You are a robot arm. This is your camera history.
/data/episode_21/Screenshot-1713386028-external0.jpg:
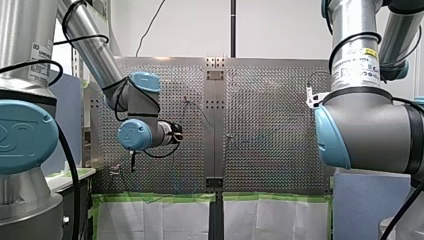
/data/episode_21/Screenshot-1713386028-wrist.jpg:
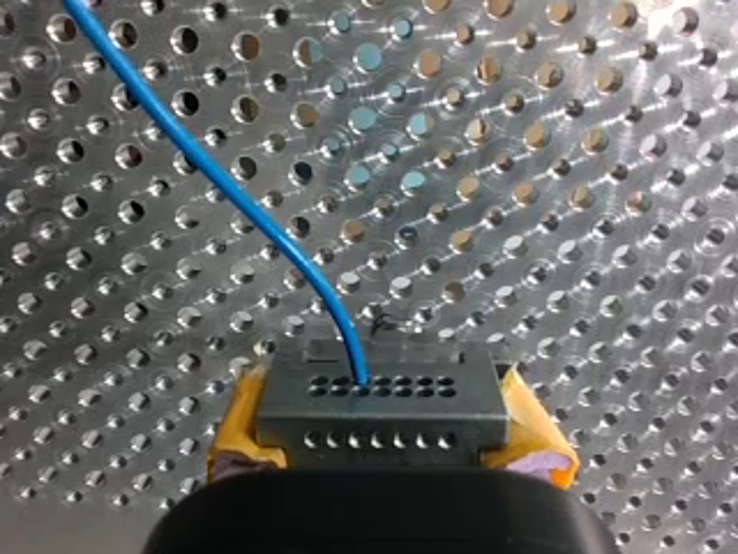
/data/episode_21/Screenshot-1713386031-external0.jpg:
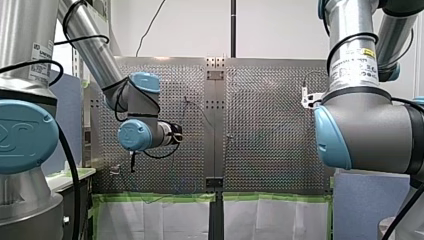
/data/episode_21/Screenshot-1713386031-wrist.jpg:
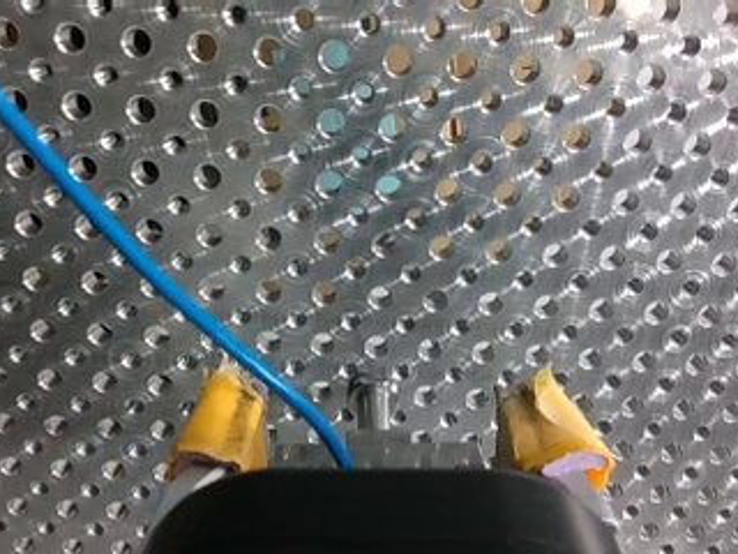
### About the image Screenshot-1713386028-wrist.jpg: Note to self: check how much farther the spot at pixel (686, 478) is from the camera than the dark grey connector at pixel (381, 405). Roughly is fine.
Roughly 18 cm farther from the camera.

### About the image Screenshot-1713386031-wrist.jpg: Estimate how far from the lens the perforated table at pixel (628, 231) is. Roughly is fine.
It's about 24 cm away.

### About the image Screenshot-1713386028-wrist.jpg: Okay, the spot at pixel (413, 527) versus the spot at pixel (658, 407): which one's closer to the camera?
Should be the spot at pixel (413, 527).

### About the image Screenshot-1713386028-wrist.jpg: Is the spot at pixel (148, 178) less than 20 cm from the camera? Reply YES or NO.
NO.

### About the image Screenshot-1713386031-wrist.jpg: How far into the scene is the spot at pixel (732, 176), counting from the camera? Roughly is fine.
Its depth is about 24 cm.

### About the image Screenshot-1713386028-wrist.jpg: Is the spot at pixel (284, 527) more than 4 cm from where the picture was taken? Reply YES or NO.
YES.

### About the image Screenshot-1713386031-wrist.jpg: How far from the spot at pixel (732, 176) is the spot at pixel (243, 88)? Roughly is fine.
Approximately 16 cm.

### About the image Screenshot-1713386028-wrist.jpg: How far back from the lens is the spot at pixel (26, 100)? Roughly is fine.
I'd say 24 cm.

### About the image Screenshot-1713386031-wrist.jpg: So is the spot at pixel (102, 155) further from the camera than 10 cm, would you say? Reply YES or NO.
YES.

